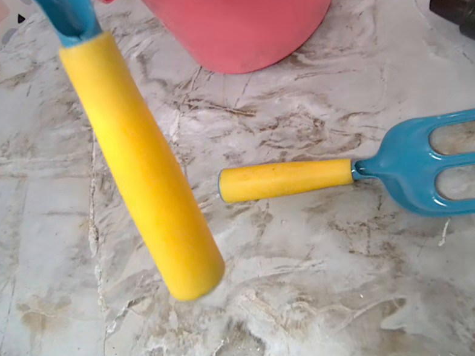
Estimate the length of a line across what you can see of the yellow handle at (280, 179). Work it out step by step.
Real span ≈ 9.8 cm
Edges: (219, 187), (351, 171)
Span in the image = sqrt((351 - 219)^2 + (187 - 171)^2) = 133 px
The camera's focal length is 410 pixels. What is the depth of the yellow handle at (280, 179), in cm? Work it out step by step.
Depth = focal length * real span / span in the image = 410 * 9.8 / 133 = 30.2 cm
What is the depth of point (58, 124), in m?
0.448
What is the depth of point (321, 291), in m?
0.270
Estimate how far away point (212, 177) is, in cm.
34.3
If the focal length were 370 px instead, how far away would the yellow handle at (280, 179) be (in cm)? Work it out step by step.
Depth = focal length * real span / span in the image = 370 * 9.8 / 133 = 27.3 cm
